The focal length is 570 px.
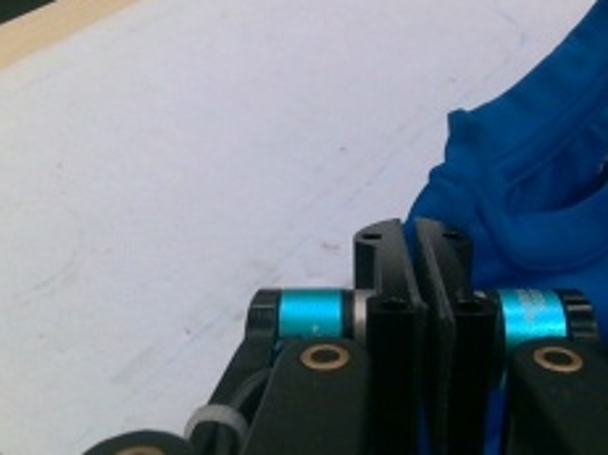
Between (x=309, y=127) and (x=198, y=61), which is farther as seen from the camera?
(x=198, y=61)

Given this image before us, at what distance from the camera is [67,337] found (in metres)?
0.206

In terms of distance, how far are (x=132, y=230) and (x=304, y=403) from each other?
0.188m

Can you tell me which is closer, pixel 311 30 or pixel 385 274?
pixel 385 274

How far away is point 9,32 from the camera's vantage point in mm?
352

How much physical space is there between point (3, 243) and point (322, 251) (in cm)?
12.7

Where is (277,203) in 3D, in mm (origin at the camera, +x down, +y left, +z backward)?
(-10, 10, -241)

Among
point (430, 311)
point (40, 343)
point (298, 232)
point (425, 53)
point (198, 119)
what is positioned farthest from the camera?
point (425, 53)

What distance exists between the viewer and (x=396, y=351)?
8.1 cm

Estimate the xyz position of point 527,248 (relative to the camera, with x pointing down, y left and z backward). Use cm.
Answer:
(0.6, -7.0, -17.3)

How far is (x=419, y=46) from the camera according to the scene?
0.312 meters

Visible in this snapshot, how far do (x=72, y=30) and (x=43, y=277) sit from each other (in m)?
0.183

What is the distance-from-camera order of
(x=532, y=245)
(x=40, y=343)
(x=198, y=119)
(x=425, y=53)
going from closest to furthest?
(x=532, y=245) → (x=40, y=343) → (x=198, y=119) → (x=425, y=53)

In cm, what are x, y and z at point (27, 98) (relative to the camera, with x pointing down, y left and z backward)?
(-6.4, 13.7, -30.3)

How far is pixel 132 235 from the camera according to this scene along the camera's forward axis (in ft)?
0.772

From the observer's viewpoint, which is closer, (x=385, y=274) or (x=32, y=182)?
(x=385, y=274)

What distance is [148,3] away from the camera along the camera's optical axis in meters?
0.360

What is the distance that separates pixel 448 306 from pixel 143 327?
0.149m

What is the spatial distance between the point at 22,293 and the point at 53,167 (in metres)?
0.069

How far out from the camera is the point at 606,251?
18.7 cm

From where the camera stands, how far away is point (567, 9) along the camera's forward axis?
330 mm

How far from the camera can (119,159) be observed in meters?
0.267
